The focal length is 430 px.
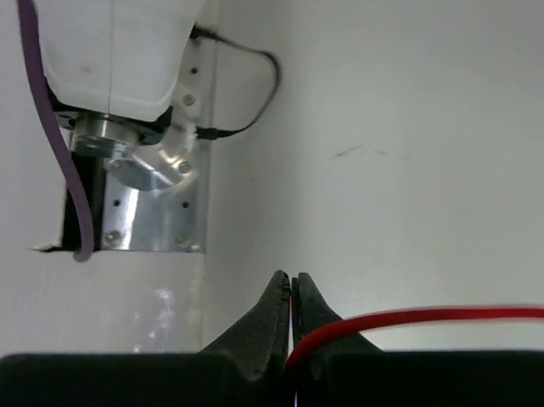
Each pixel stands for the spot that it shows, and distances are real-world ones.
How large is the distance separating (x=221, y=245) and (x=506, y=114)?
27.4 centimetres

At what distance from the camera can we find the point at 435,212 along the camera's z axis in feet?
1.172

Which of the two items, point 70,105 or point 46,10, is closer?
point 46,10

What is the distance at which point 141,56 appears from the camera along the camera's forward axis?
0.557ft

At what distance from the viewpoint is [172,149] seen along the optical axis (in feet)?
1.179

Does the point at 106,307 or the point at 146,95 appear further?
the point at 106,307

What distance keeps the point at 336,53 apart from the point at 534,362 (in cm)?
38.4

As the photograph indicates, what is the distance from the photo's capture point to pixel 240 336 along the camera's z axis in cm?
8.8

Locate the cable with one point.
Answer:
(464, 315)

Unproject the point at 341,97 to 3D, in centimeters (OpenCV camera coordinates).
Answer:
(6.2, -9.4, 37.8)

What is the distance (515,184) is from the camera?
1.162ft

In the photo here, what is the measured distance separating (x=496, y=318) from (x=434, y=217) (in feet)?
0.323

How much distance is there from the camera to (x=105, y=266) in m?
0.371

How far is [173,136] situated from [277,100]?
0.319ft

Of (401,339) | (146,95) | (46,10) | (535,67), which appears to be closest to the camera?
(46,10)

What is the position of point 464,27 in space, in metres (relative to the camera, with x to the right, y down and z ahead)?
(0.174, -0.160, 0.378)

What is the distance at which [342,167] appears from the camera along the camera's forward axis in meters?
0.370

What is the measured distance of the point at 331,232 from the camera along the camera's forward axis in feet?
1.189
